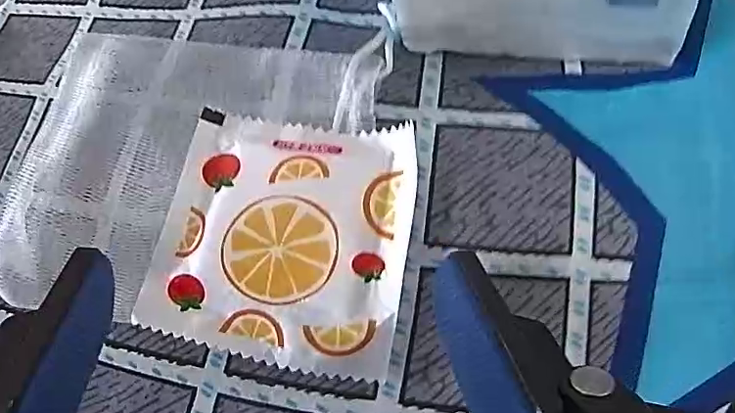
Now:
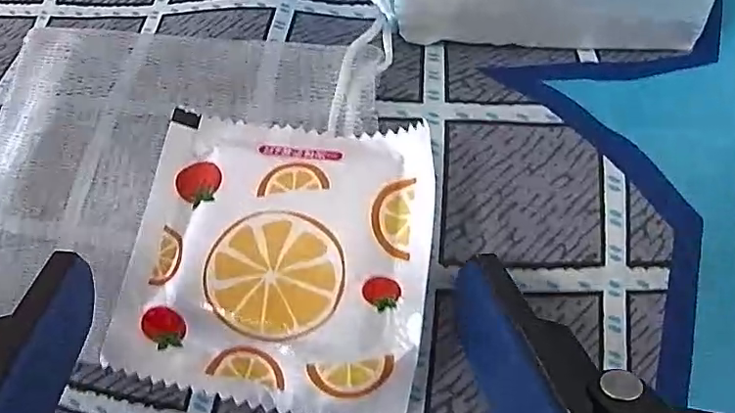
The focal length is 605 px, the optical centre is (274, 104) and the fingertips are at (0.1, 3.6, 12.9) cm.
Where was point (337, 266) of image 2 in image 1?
[332, 243]
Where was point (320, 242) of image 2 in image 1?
[319, 222]
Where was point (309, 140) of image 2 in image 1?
[316, 136]
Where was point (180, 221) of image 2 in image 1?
[204, 203]
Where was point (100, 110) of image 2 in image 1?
[138, 106]
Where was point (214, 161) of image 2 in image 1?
[235, 153]
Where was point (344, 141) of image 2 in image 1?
[345, 138]
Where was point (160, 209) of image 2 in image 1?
[187, 193]
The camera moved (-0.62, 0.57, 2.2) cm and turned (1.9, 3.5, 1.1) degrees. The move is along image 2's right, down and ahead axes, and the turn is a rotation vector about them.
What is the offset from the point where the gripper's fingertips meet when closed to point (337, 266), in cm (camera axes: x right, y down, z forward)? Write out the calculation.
Same point in image 1: (332, 243)
Lens distortion: small
With the camera's turn undone = (332, 243) rotated by (-1.9, -3.5, -1.1) degrees = (298, 263)
Parallax in x = 298 - 337 = -39 px
Pixels from centre = 298 - 274 = 24 px
Depth = (focal length · move right - pixels from centre · move ahead) / parallax = (605 · (-0.62) - 24 · 2.2) / (-39) = (-375.1 - 52.8) / (-39) = -427.9 / (-39) = 11.0 cm
Right of the camera = (x - centre x) · depth / focal length = (337 - 274) · 11.0 / 605 = 1.1 cm
Down from the camera = (y - centre y) · depth / focal length = (266 - 104) · 11.0 / 605 = 2.9 cm
From the fingertips = (right, down, depth) - fingertips = (1.1, 2.9, 11.0) - (0.1, 3.6, 12.9) = (1.0, -0.7, -1.9) cm
Would closing now pinch that exact spot? maybe
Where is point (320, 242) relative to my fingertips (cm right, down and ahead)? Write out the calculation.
Same point in image 1: (319, 222)
Lens distortion: small
With the camera's turn undone = (319, 222) rotated by (-1.9, -3.5, -1.1) degrees = (285, 242)
Parallax in x = 285 - 320 = -35 px
Pixels from centre = 285 - 274 = 11 px
Depth = (focal length · move right - pixels from centre · move ahead) / parallax = (605 · (-0.62) - 11 · 2.2) / (-35) = (-375.1 - 24.2) / (-35) = -399.3 / (-35) = 11.4 cm
Right of the camera = (x - centre x) · depth / focal length = (320 - 274) · 11.4 / 605 = 0.9 cm
Down from the camera = (y - centre y) · depth / focal length = (242 - 104) · 11.4 / 605 = 2.6 cm
From the fingertips = (right, down, depth) - fingertips = (0.9, 2.6, 11.4) - (0.1, 3.6, 12.9) = (0.8, -1.0, -1.5) cm
Would closing now pinch that exact spot? maybe
